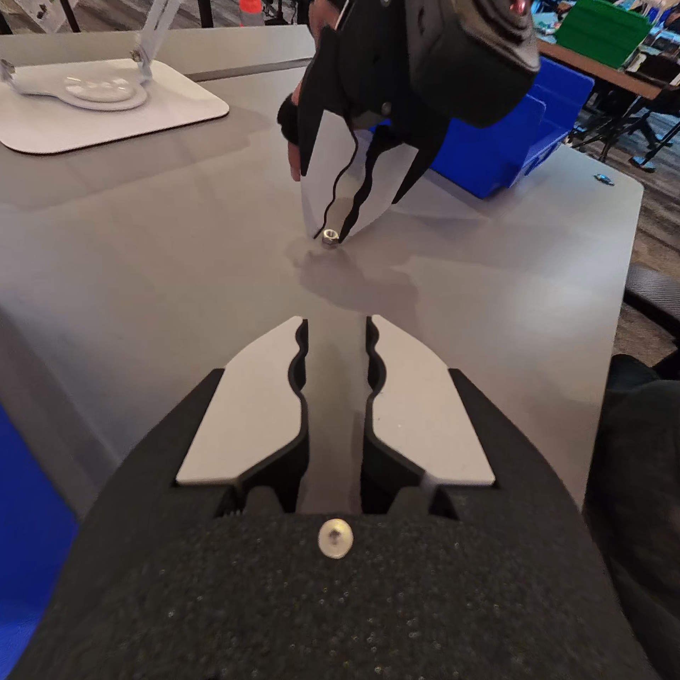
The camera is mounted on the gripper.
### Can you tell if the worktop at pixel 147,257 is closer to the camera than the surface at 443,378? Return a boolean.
False

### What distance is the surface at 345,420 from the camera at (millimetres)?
Maybe 176 mm.

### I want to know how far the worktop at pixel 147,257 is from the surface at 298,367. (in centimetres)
The distance is about 18.7 cm.

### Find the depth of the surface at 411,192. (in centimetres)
It's about 33.7 cm away.

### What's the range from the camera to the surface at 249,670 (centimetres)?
3.6 cm, roughly.

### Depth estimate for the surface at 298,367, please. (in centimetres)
9.9 cm.

